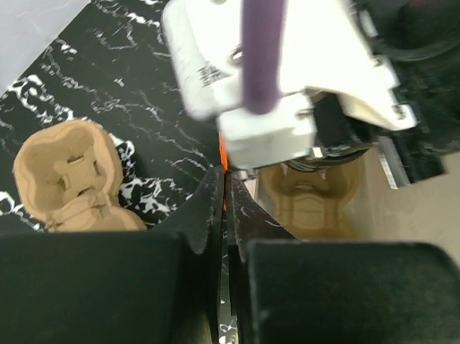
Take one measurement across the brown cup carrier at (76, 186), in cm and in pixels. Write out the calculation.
Actual span ≈ 10.7 cm
Edge pixels: (24, 206), (121, 169)
Span in the image = √((121 - 24)² + (206 - 169)²) = 104 px
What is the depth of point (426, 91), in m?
0.123
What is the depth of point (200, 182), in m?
0.124
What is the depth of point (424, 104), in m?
0.121
